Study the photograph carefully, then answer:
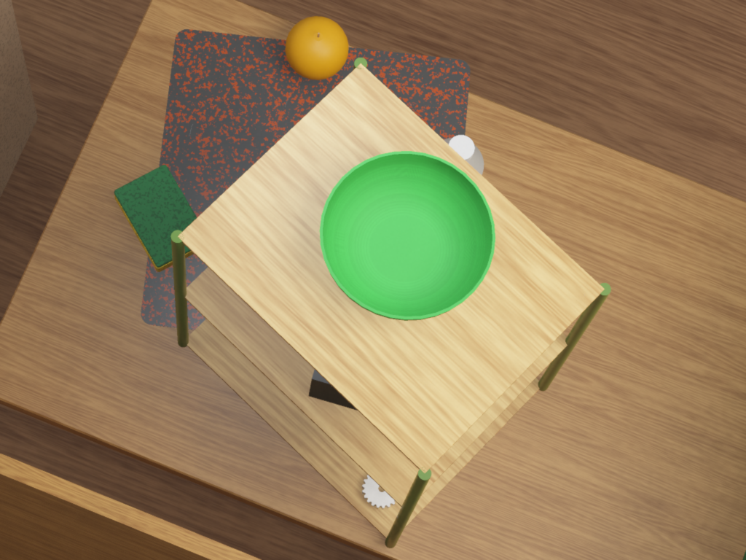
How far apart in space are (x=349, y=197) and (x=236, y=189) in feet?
0.382

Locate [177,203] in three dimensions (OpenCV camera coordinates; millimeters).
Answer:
(-235, -92, 2550)

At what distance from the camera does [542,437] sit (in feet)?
8.296

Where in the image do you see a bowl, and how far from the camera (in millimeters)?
(407, 235), 2140 millimeters

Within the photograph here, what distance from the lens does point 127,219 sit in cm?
256.3

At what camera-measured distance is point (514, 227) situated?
2.155 m

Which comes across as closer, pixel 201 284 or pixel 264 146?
pixel 201 284

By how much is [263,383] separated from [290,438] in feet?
0.243

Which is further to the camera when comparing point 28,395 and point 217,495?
point 217,495

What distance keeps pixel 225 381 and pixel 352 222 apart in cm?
44.8

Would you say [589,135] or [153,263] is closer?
[153,263]

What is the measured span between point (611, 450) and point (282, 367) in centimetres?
45.5

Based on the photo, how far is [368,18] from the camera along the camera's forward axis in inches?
139.30

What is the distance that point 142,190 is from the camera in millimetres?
2551

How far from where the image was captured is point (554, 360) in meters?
2.421

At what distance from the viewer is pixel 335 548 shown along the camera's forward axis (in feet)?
10.779

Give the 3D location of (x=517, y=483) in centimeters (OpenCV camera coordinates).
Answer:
(17.1, 24.1, 251.0)

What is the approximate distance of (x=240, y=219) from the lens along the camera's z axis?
2.136 metres
